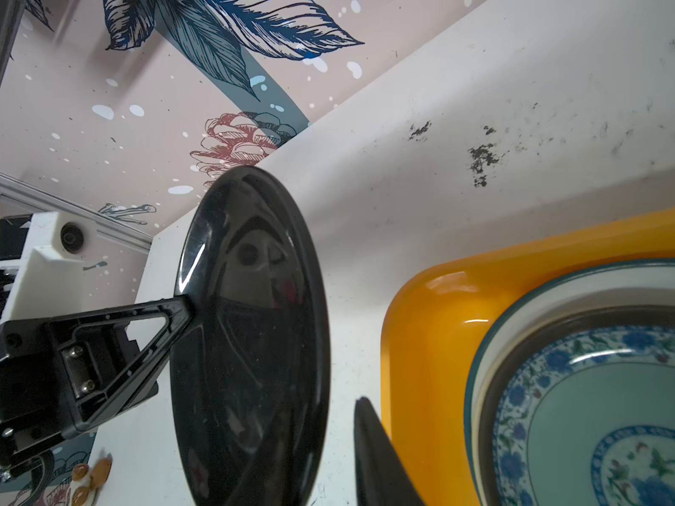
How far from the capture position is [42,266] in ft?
0.591

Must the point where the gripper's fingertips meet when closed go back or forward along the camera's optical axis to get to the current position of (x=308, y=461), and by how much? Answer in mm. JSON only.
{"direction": "back", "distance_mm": 19}

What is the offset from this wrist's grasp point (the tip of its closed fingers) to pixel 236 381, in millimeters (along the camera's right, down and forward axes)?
(-45, 11, 45)

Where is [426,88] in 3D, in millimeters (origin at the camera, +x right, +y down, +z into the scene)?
(113, -197, 367)

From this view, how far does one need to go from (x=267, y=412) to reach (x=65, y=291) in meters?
0.181

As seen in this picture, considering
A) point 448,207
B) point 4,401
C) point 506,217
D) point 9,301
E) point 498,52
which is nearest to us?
point 4,401

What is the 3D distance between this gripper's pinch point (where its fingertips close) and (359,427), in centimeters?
1.8

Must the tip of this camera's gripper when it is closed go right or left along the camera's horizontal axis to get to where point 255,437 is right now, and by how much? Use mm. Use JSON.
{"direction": "left", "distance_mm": 30}

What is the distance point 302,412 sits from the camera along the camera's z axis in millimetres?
82

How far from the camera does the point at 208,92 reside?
470 mm

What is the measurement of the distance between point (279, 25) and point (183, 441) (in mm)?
466

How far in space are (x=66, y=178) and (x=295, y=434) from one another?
84.0 cm

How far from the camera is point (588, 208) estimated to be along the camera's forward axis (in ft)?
0.749

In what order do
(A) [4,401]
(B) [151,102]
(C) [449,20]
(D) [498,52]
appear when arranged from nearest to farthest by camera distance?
(A) [4,401]
(D) [498,52]
(C) [449,20]
(B) [151,102]

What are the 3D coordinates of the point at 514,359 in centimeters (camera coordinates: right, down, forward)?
(10.4, 5.9, 17.3)

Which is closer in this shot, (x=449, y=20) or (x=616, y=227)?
(x=616, y=227)

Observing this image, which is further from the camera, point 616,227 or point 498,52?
point 498,52

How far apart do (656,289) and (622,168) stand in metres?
0.120

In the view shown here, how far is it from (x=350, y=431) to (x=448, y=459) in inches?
3.65

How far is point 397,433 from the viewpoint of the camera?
0.187m

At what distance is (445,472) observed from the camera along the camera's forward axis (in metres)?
0.213

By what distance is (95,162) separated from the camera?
58.5 cm

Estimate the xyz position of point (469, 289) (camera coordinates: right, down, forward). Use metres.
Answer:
(0.096, 0.025, 0.214)

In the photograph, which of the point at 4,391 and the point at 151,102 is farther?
the point at 151,102

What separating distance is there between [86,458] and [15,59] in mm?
742

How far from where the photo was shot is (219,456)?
0.139 metres

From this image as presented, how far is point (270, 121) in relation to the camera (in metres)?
0.518
